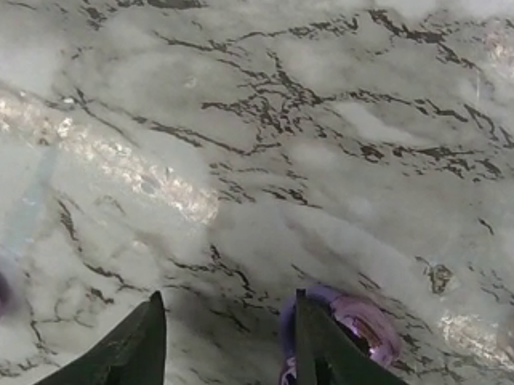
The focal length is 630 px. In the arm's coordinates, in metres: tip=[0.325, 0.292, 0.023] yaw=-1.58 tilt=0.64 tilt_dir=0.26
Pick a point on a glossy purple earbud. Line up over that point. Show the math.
Glossy purple earbud: at (362, 320)
Where the gripper would land: (235, 306)
Error right in the picture ≈ 0.031 m
Error up in the picture ≈ 0.000 m
Picture right, in the arm's axes = (cos(yaw), sin(yaw)) = (cos(-1.58), sin(-1.58)) = (-0.009, -1.000)
Picture up, in the arm's axes = (-sin(yaw), cos(yaw)) = (1.000, -0.009)
Move = error right × picture right + error up × picture up = 0.031 × (-0.009, -1.000) + 0.000 × (1.000, -0.009) = (0.000, -0.031) m
Goal = tip + move = (0.325, 0.292) + (0.000, -0.031) = (0.325, 0.261) m
Length of the move = √(0.000² + (-0.031)²) = 0.031 m
Lined up to begin with (within 0.02 m)? 0.031 ≥ 0.02, so no
